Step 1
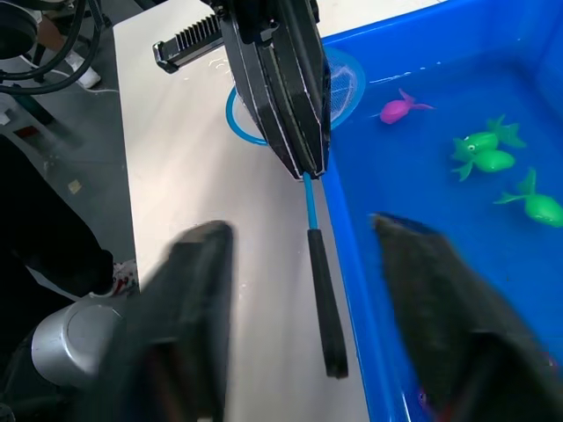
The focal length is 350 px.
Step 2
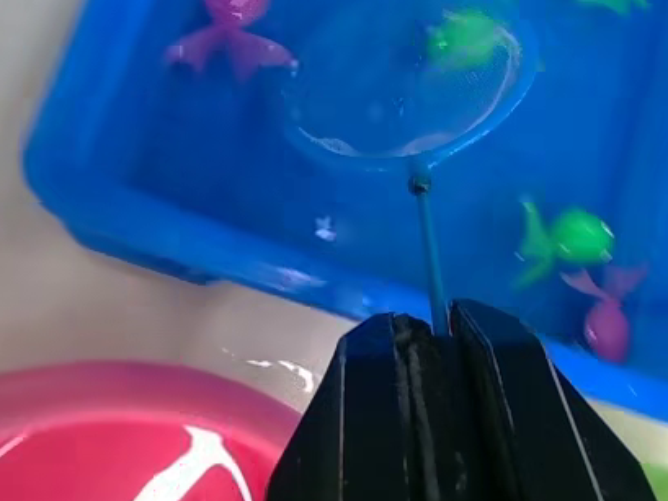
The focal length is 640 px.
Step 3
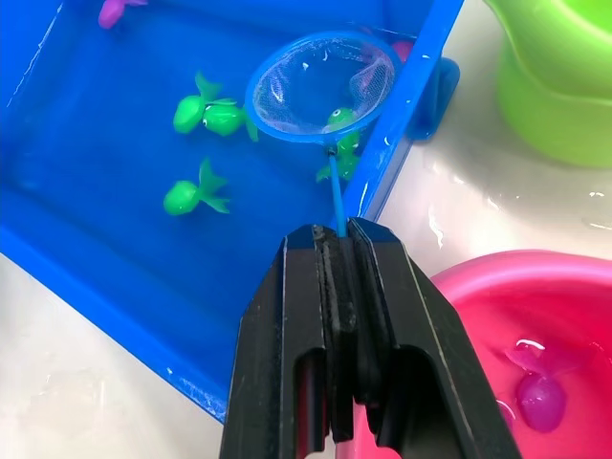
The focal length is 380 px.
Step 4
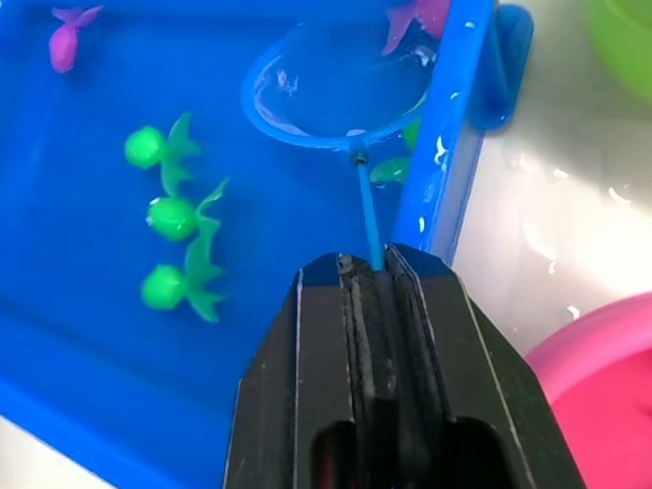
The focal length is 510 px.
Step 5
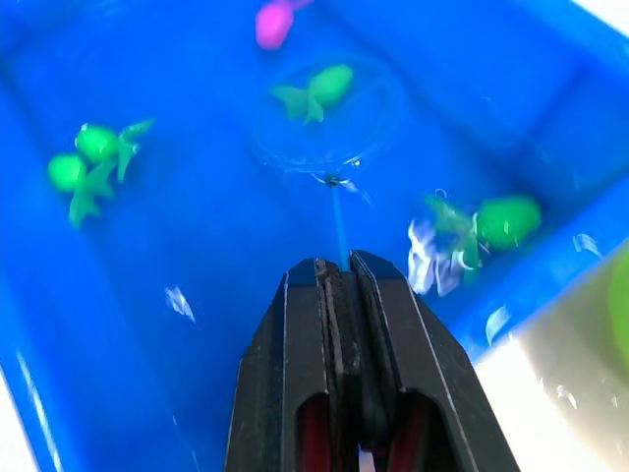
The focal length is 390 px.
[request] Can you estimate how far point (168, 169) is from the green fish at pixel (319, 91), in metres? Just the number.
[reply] 0.083
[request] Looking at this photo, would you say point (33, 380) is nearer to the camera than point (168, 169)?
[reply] Yes
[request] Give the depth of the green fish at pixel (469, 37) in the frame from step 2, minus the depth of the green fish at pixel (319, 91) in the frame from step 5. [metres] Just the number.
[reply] 0.031
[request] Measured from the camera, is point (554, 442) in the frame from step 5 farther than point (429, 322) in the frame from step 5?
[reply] Yes
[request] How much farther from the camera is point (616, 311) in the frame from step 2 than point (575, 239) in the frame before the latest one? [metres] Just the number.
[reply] 0.034
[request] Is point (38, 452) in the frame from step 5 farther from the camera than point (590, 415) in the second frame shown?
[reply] Yes
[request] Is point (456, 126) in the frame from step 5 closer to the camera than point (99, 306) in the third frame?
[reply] No
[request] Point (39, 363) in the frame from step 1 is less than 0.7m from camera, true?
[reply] Yes
